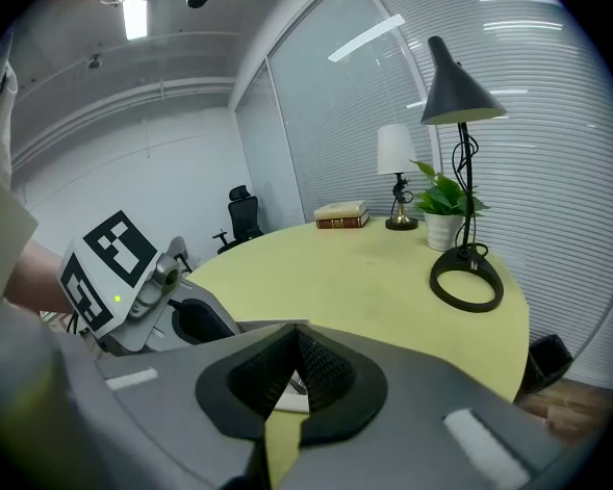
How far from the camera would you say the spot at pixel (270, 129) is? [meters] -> ~1.374 m
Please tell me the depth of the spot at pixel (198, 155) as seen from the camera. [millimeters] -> ~1775 mm
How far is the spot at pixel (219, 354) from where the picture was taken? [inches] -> ~2.3 in
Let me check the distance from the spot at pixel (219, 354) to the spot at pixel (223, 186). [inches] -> ~98.0 in
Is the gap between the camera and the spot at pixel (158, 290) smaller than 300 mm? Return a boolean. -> True
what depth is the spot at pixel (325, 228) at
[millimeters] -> ~750 mm
